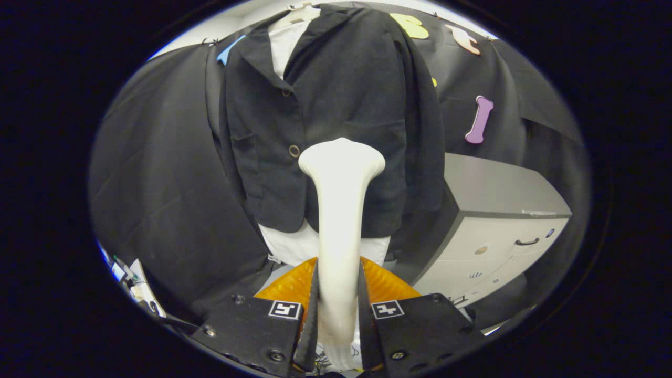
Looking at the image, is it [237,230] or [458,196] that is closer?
[458,196]

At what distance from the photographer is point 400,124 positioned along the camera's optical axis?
0.23m

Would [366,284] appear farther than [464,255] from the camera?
No

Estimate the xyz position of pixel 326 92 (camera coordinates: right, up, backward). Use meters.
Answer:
(-0.022, 0.178, -0.221)

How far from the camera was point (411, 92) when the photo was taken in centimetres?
21.7

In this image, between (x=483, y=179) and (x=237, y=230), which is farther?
(x=237, y=230)

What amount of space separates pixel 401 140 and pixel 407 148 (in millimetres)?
42

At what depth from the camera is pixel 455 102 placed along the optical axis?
0.49 m

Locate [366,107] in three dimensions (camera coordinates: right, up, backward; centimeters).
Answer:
(3.8, 14.2, -21.9)

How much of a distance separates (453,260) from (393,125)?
1.180 ft

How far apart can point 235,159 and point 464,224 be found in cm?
49.9

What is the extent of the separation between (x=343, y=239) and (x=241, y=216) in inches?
45.60

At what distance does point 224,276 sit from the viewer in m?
0.88

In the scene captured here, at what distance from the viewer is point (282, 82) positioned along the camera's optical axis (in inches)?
8.61

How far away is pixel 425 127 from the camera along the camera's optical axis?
235 millimetres

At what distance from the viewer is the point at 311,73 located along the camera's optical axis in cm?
20.9

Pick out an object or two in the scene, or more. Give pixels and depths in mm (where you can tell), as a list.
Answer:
- cream garment steamer (340, 210): 132 mm
- white shirt hem (294, 247)
- dark jacket (336, 104): 229 mm

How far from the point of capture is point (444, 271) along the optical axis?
332 mm
